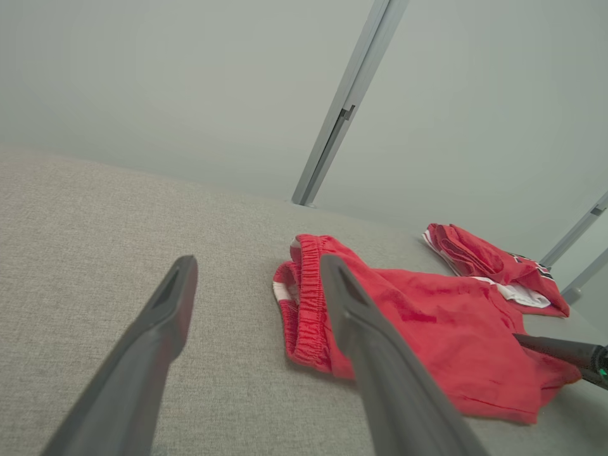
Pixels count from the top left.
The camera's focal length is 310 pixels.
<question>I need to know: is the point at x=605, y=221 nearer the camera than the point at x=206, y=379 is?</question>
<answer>no</answer>
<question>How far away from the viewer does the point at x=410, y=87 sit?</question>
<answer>74.5 cm</answer>
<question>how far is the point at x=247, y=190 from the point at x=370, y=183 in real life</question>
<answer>33.4 cm</answer>
